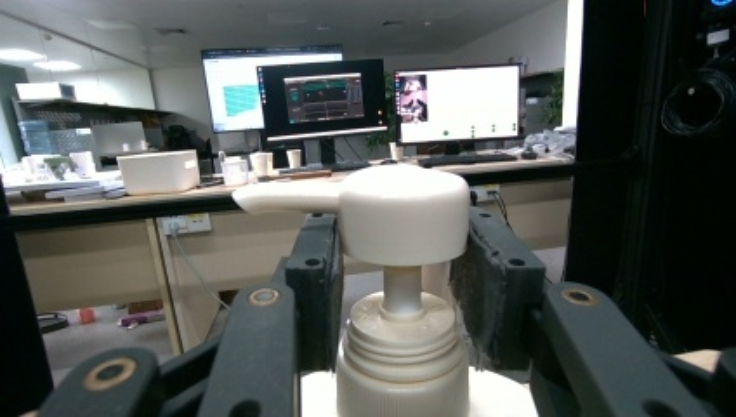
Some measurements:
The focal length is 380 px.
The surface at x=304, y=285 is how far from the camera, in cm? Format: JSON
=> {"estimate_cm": 7.6}
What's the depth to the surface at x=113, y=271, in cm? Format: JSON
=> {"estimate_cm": 143.6}
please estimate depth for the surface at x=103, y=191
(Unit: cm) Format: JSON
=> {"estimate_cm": 141.6}
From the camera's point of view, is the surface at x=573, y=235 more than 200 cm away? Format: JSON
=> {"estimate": false}
